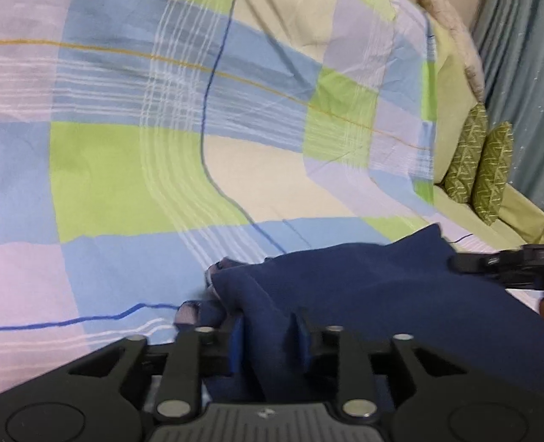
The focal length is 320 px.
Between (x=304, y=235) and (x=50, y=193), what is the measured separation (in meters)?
0.234

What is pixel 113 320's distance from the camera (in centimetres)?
14.5

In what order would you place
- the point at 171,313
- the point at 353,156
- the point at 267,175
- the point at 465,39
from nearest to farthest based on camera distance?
1. the point at 171,313
2. the point at 267,175
3. the point at 353,156
4. the point at 465,39

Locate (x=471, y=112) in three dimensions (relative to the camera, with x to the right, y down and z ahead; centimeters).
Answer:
(67.4, -37.9, 86.7)

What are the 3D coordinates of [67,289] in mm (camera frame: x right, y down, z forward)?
(-116, 37, 148)

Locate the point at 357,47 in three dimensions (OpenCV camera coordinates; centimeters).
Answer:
(13.7, -28.3, 44.0)

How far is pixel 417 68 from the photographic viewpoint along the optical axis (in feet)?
1.853

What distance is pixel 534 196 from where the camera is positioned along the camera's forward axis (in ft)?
3.692

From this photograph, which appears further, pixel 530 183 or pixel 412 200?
pixel 530 183

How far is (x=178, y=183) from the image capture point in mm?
300

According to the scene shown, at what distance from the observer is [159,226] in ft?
0.771

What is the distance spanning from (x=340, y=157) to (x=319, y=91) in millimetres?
125

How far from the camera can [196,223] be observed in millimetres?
256

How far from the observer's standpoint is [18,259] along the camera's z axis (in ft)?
0.485

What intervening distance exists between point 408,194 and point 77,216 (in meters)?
0.552

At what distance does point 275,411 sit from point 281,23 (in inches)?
15.92

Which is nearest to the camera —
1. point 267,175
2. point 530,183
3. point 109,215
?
point 109,215

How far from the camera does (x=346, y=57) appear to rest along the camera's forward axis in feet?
1.435

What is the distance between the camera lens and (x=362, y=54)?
455 millimetres

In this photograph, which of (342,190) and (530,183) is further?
(530,183)

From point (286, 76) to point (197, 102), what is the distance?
0.133 m

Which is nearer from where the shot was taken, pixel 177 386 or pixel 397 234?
pixel 177 386

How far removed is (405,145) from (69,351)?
65.9 cm
